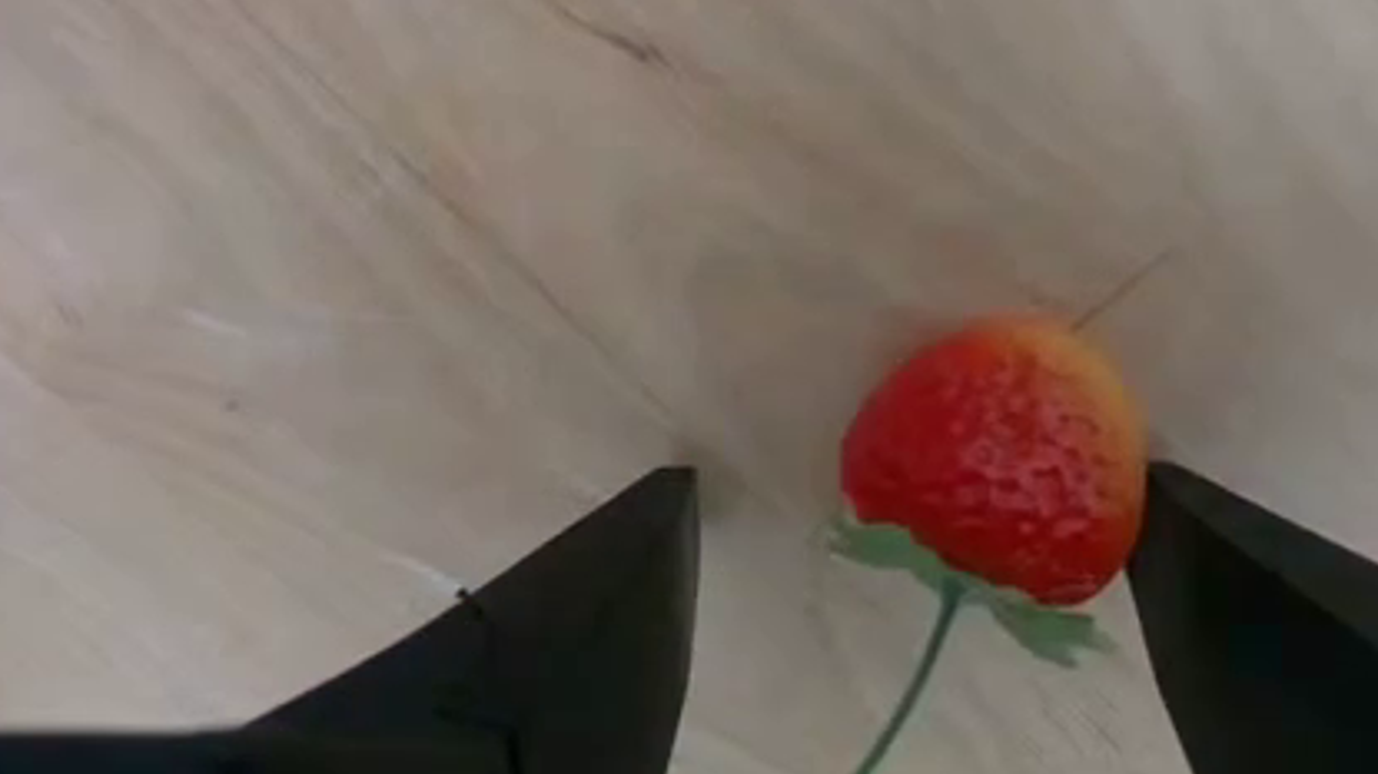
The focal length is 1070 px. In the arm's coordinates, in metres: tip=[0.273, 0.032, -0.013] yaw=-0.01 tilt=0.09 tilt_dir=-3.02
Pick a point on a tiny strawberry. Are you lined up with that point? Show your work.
Tiny strawberry: pixel (994, 453)
Going straight down, the gripper lands at: (910, 507)
Gap right in the picture ≈ 0.006 m
Gap up in the picture ≈ 0.014 m
Picture right, in the arm's axes = (cos(yaw), sin(yaw)) = (cos(-0.01), sin(-0.01)) = (1.000, -0.010)
Picture up, in the arm's axes = (-sin(yaw), cos(yaw)) = (0.010, 1.000)
Move = gap right × picture right + gap up × picture up = 0.006 × (1.000, -0.010) + 0.014 × (0.010, 1.000) = (0.006, 0.014) m
New position = tip + move = (0.273, 0.032) + (0.006, 0.014) = (0.279, 0.046) m
Length of the move = √(0.006² + 0.014²) = 0.015 m
Lined up (within 0.02 m)? 0.015 < 0.02, so yes
